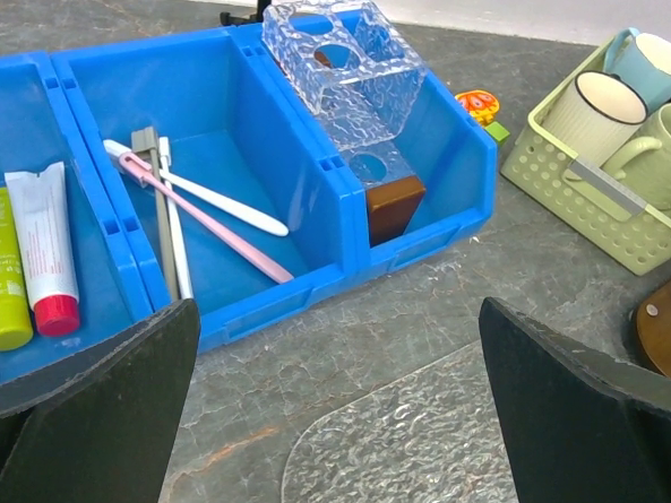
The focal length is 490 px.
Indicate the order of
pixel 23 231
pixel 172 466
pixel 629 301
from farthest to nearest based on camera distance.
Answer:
pixel 629 301 > pixel 23 231 > pixel 172 466

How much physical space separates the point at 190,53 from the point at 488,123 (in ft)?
1.133

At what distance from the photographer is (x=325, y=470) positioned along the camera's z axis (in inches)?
13.93

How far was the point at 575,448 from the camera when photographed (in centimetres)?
8.8

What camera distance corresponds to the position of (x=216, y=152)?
0.491m

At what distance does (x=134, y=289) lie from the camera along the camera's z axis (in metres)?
0.293

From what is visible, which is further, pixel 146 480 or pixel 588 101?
pixel 588 101

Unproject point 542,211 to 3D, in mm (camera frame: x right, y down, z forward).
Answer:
(234, -45, 545)

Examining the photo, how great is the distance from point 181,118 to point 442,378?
1.114ft

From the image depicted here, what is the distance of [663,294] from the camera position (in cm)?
48.0

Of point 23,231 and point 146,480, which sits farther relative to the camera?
point 23,231

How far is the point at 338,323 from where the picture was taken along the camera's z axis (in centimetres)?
42.0

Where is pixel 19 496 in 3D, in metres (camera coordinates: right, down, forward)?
(-0.044, 0.034, 0.068)

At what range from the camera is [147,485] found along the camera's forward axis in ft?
0.363

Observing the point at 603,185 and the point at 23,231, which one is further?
the point at 603,185

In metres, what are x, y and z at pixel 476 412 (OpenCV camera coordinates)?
(0.117, 0.133, 0.401)

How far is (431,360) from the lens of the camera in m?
0.420

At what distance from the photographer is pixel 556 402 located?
96 mm

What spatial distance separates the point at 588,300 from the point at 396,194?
0.245 metres

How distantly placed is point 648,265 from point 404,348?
288 mm

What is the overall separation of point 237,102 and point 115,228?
8.04 inches

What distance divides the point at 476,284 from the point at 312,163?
0.210 metres

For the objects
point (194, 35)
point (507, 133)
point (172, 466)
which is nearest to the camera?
point (172, 466)
